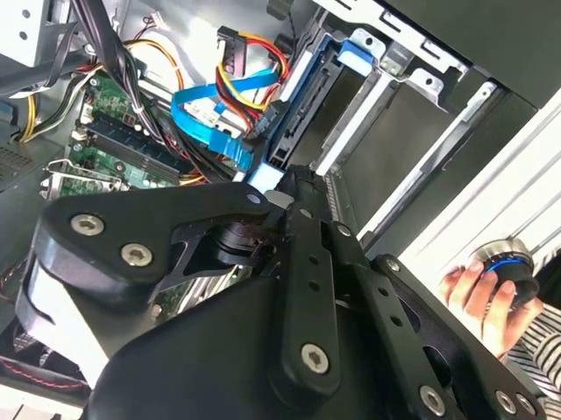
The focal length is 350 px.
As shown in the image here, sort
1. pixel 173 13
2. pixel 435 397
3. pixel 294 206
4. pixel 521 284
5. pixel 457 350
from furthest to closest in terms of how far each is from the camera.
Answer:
pixel 521 284 → pixel 173 13 → pixel 294 206 → pixel 457 350 → pixel 435 397

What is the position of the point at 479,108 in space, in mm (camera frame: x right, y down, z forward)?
(95, -48, 164)

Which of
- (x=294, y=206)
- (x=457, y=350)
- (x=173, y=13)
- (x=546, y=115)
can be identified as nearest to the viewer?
(x=457, y=350)

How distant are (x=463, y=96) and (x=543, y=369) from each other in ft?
2.33

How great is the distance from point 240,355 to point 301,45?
8.64 inches

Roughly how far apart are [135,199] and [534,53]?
0.17 metres

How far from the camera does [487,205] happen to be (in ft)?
1.27

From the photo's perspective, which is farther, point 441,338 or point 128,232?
point 441,338

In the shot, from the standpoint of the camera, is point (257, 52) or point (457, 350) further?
point (257, 52)

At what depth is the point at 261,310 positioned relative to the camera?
0.08 m

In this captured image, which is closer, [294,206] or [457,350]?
[457,350]

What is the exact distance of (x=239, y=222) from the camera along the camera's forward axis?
0.353 feet

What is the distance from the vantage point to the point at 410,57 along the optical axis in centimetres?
16.8

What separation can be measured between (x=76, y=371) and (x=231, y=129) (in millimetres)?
275

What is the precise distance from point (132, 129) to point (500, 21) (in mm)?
295

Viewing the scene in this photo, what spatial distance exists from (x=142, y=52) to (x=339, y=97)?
0.21m

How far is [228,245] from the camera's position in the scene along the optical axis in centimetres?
10.9

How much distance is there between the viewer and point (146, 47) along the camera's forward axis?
0.30 m

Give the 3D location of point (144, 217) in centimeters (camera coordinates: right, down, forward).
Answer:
(-3.1, 0.2, 8.0)

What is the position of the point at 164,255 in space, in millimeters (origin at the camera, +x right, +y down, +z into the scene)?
(-24, 10, 73)

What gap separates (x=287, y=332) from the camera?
6.5 centimetres

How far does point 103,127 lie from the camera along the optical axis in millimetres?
315

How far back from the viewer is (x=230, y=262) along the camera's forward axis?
4.29 inches
